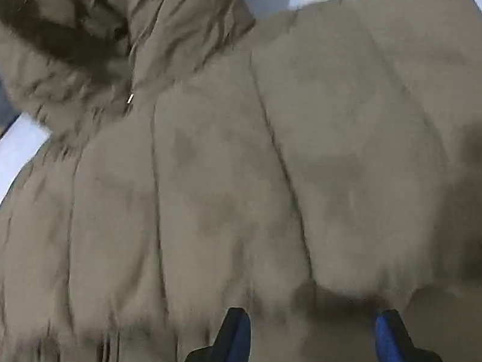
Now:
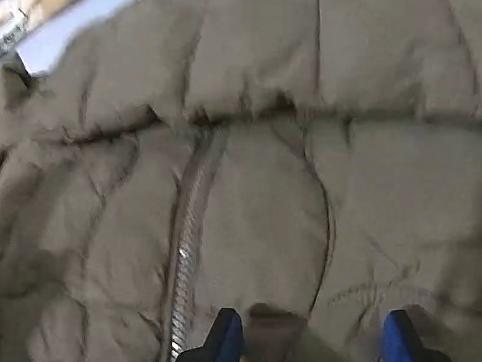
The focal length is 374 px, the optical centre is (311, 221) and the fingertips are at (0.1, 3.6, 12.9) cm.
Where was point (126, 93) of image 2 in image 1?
[29, 319]
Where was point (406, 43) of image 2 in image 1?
[236, 241]
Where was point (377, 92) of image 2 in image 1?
[218, 305]
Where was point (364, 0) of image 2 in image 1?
[198, 177]
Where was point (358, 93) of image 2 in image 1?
[202, 309]
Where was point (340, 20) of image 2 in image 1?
[176, 217]
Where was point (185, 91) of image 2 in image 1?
[70, 318]
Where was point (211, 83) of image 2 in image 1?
[86, 311]
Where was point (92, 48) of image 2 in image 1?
out of view
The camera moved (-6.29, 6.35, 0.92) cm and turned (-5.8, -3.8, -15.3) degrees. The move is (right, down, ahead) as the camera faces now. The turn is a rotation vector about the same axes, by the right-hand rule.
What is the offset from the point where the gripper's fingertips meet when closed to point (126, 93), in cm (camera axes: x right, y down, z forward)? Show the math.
Same point in image 1: (29, 319)
Lens distortion: too large to triangulate
Depth ≈ 17.5 cm
Right of the camera ≈ -10.0 cm
Down from the camera ≈ -6.9 cm
From the fingertips = (right, down, depth) − fingertips = (-10.0, -6.9, 17.5) − (0.1, 3.6, 12.9) = (-10.1, -10.5, 4.6) cm
Would closing now pinch that exact spot? no
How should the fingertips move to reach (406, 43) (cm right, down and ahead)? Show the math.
Same point in image 1: (236, 241)
Lens distortion: too large to triangulate
Depth ≈ 15.1 cm
Right of the camera ≈ 4.3 cm
Down from the camera ≈ -8.0 cm
From the fingertips = (right, down, depth) − fingertips = (4.3, -8.0, 15.1) − (0.1, 3.6, 12.9) = (4.2, -11.6, 2.2) cm
Would closing now pinch that exact spot? no
